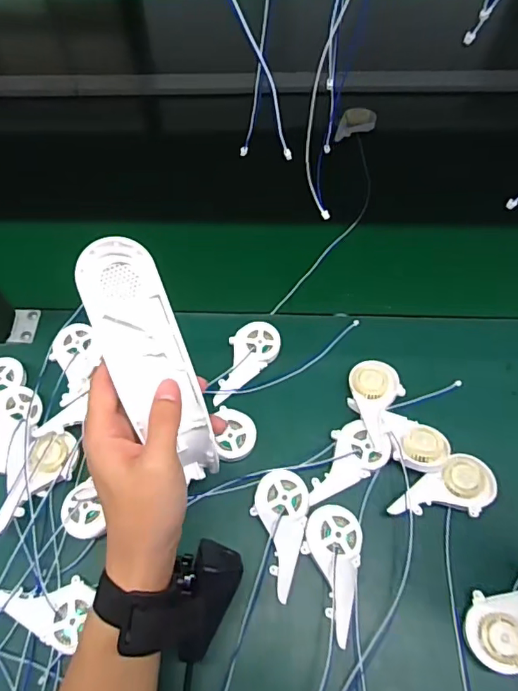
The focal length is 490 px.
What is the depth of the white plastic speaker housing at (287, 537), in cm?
40.0
